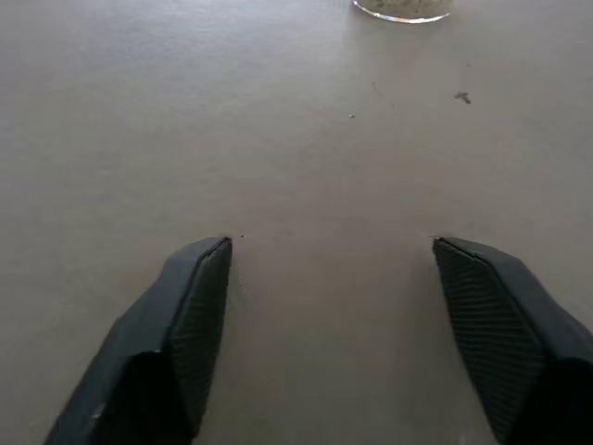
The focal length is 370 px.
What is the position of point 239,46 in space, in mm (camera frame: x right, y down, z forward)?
(-26, -81, 169)

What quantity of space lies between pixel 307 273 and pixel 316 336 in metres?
0.018

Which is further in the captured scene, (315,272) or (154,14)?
(154,14)

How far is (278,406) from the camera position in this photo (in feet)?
0.270

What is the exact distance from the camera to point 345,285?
10.2 centimetres

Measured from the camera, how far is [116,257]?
10.2 cm

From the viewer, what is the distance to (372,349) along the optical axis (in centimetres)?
9.1

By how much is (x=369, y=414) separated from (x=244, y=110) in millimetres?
111

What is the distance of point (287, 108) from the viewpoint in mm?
144

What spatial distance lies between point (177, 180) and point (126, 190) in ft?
0.052

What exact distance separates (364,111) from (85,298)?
0.114m

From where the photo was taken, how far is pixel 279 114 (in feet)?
0.466

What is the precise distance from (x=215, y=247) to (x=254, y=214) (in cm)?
3.0

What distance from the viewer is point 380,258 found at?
0.107 m

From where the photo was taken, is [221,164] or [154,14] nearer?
[221,164]

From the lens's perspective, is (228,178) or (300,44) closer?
(228,178)

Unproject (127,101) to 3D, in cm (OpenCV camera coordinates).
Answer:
(-6.5, -4.7, 14.3)

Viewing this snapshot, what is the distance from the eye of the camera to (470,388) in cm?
8.5

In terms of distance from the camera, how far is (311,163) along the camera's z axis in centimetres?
12.8

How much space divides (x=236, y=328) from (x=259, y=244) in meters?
0.026

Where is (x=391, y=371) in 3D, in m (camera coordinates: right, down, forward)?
(0.022, 0.035, 0.088)
